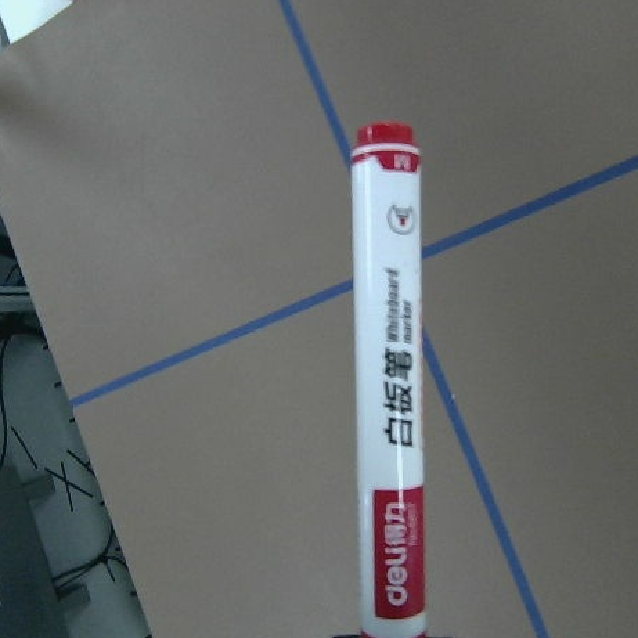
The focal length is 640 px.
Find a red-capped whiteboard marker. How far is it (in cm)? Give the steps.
Location: (384, 154)
Edge pixels: (357, 390), (421, 390)
Span in pixels = 421 - 357 = 64 px
True span ≈ 1.4 cm
Depth = focal length · true span / span in pixels = 640 · 1.4 / 64 = 14.0 cm
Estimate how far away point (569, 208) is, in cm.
52.5
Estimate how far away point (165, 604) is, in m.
0.685
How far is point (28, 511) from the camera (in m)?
1.614
